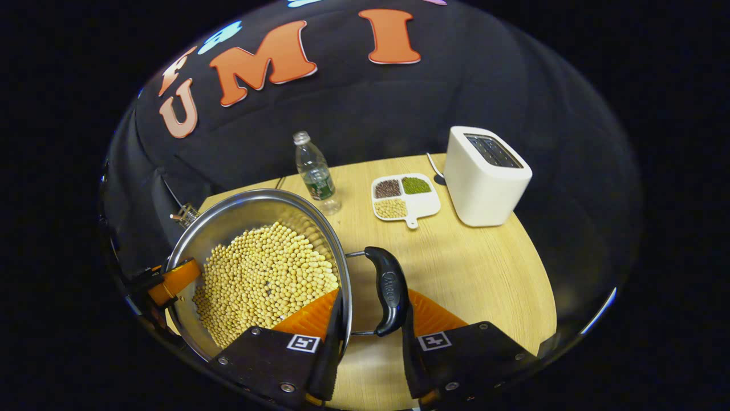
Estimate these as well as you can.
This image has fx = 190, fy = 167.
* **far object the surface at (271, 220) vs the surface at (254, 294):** the surface at (271, 220)
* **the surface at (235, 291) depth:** 18.6 centimeters
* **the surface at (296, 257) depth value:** 20.9 centimeters
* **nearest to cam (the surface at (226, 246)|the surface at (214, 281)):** the surface at (214, 281)
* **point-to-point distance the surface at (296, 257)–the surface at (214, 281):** 14.2 centimeters
